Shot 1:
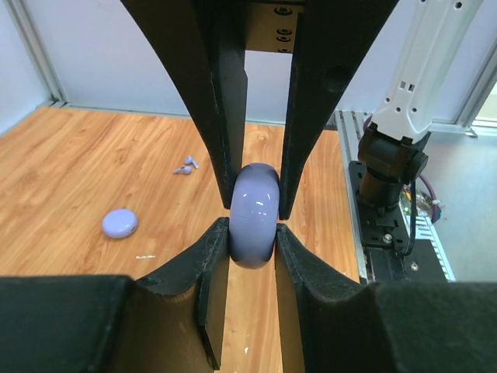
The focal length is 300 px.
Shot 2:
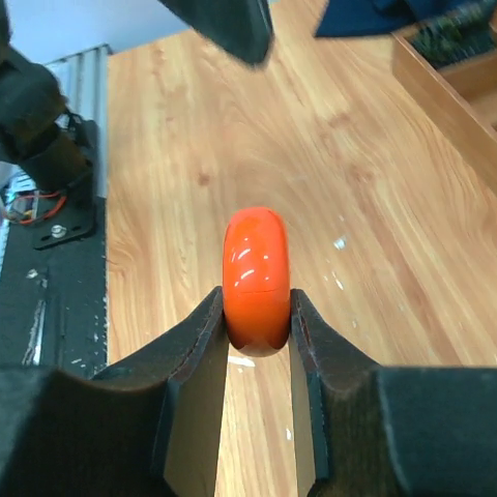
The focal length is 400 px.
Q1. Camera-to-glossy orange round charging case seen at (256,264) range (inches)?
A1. ~4.6 in

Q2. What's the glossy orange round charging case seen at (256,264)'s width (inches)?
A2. ~0.8 in

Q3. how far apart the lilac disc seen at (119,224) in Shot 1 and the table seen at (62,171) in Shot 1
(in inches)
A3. ~8.3 in

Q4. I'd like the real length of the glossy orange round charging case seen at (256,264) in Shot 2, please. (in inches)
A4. ~1.7 in

